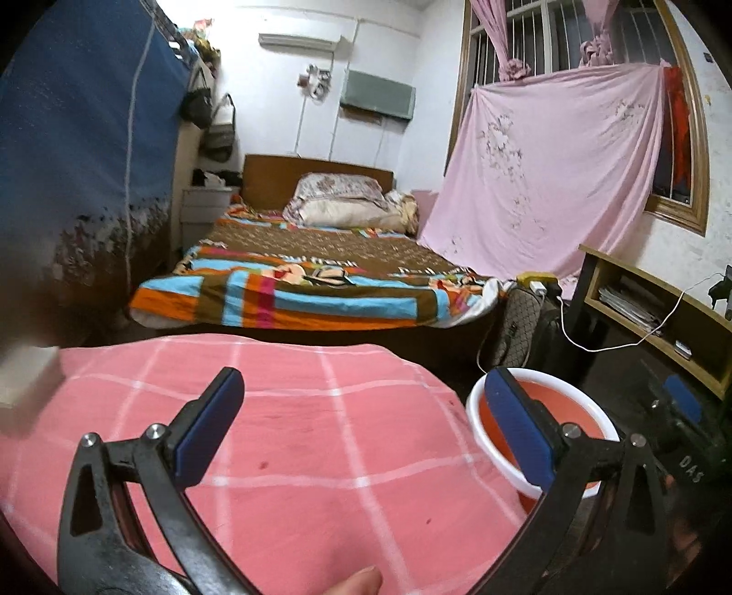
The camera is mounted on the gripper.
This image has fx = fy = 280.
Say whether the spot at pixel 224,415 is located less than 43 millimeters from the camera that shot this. no
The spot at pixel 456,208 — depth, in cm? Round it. 167 centimeters
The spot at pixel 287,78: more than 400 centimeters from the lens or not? no
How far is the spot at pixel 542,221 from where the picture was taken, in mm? 1081 millimeters
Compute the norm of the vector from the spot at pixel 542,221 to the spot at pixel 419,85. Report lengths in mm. 2033 millimeters
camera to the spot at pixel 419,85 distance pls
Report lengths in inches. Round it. 86 inches
